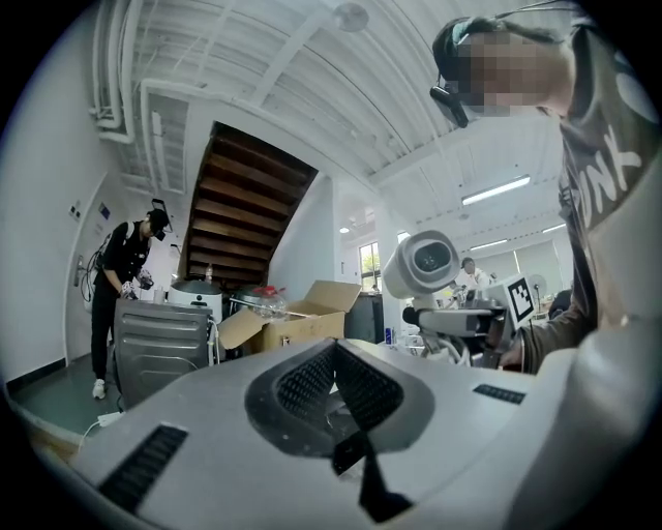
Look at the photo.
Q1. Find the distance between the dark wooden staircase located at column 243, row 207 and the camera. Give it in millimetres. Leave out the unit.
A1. 1818

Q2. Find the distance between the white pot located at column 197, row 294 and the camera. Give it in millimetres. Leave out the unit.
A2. 1159

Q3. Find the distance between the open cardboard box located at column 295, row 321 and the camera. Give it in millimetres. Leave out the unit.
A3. 858

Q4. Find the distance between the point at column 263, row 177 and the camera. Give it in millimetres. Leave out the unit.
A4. 1621

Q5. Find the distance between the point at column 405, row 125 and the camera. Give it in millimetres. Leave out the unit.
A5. 1259

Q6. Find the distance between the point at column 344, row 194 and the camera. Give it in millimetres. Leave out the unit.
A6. 2063

